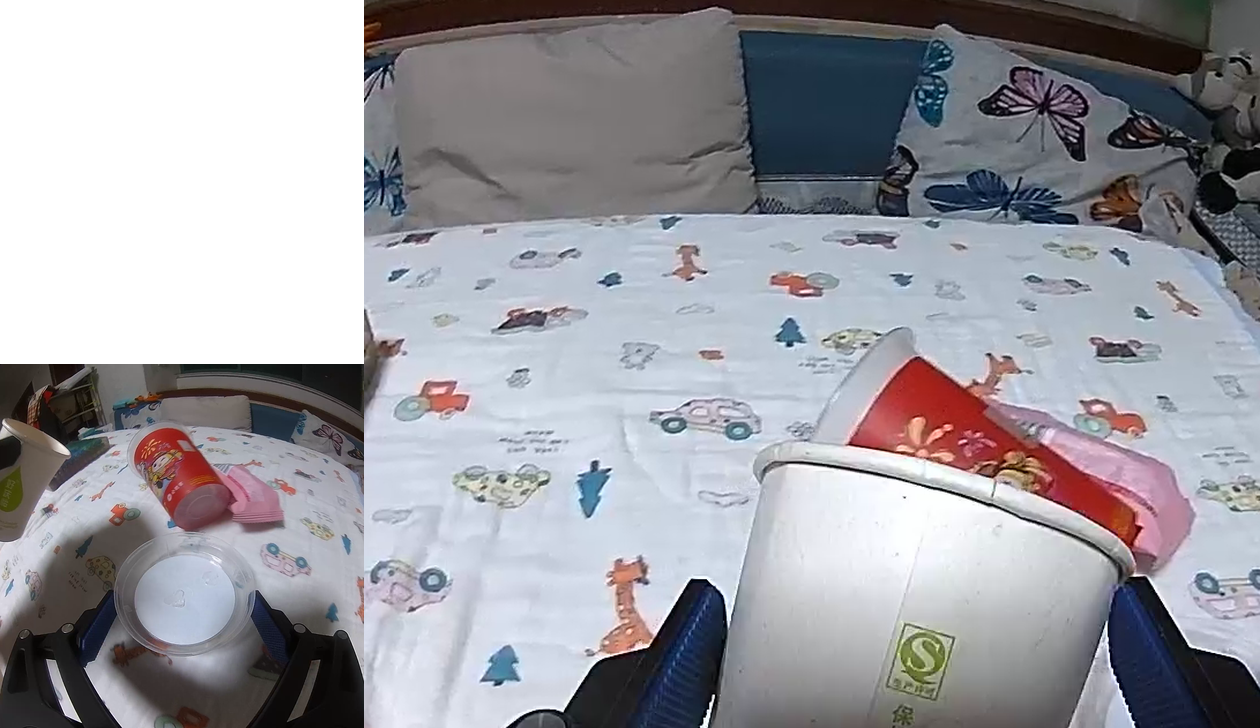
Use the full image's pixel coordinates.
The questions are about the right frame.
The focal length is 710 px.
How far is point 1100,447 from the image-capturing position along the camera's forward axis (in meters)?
0.293

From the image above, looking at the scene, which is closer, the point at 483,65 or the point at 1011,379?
the point at 1011,379

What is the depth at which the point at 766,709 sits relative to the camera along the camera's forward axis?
0.306ft

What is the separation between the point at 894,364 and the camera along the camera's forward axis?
25.5cm

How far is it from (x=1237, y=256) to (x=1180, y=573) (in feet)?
3.736

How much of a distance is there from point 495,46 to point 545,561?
3.323 ft

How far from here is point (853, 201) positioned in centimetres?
125.9

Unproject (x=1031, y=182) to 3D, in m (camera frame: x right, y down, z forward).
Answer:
(0.368, -0.316, 1.155)

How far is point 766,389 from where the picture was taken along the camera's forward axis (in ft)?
1.231

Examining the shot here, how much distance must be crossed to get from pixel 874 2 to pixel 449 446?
1.385m

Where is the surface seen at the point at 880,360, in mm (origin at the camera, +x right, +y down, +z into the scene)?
(24, -1, 254)

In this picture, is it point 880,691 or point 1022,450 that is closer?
point 880,691

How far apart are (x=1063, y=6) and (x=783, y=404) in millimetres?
1866

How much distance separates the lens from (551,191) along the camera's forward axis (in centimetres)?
102.2

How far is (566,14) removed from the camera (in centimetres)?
131.0

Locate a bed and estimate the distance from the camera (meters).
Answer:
(801, 341), 0.416 meters

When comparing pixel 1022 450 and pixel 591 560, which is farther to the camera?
pixel 591 560

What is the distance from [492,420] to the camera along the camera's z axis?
344 millimetres
